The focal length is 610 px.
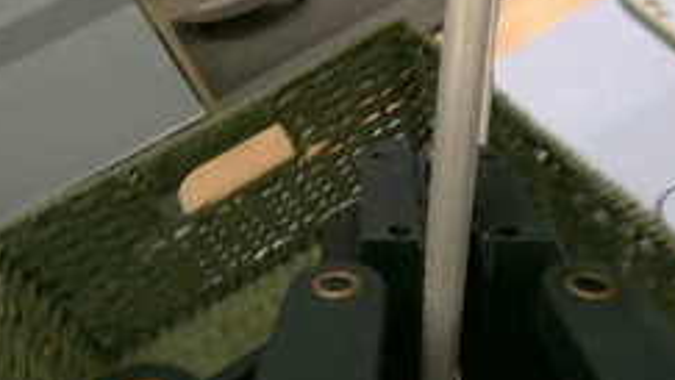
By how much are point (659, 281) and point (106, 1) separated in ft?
4.27

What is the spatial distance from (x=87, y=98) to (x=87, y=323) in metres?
1.13

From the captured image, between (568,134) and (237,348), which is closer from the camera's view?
(237,348)

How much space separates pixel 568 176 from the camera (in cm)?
23.8

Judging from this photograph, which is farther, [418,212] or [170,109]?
[170,109]

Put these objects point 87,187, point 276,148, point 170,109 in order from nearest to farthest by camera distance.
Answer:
point 87,187
point 276,148
point 170,109

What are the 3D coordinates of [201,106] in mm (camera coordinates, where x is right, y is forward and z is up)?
(-338, 1514, 210)

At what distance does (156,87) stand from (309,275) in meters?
1.45

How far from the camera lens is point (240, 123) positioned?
0.33 m

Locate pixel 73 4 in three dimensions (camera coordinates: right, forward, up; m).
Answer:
(-0.546, 1.253, 0.387)

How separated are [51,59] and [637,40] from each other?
1.21 metres

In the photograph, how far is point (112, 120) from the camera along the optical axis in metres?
1.44

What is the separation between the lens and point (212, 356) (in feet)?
1.19

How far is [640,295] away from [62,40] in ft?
4.60

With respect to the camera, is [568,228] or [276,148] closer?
[568,228]

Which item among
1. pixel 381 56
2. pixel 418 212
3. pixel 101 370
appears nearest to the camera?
pixel 418 212

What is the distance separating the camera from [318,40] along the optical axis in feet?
5.68

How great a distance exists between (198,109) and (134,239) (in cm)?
121.4

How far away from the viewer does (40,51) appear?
1.28 metres

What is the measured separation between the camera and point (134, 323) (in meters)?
0.38

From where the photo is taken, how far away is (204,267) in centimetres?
38.1

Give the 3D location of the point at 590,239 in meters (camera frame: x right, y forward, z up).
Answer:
(0.105, 0.248, -0.021)

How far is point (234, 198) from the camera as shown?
36.2 cm
